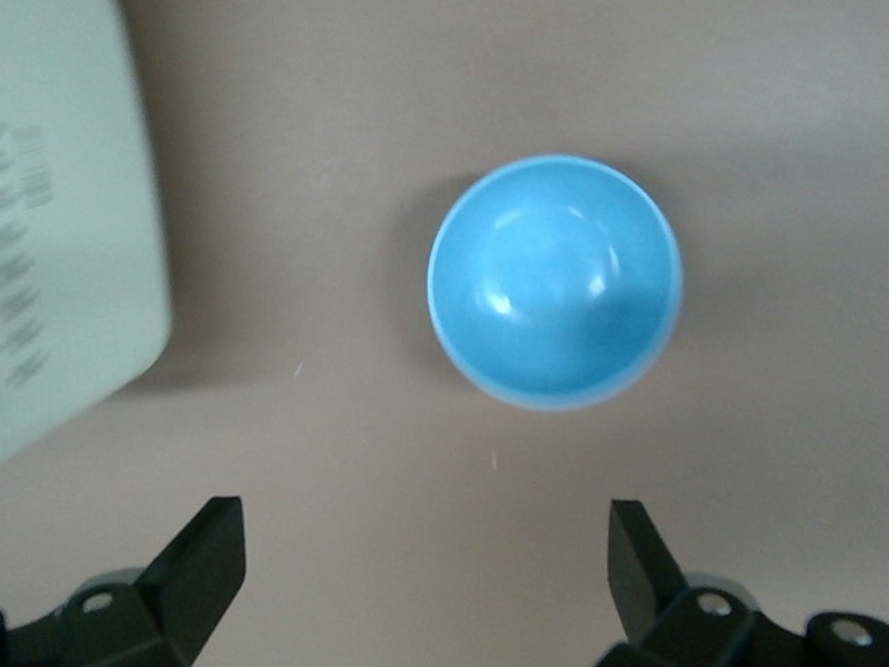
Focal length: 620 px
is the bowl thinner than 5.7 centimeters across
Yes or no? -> no
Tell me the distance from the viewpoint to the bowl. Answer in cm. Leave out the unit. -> 36.9
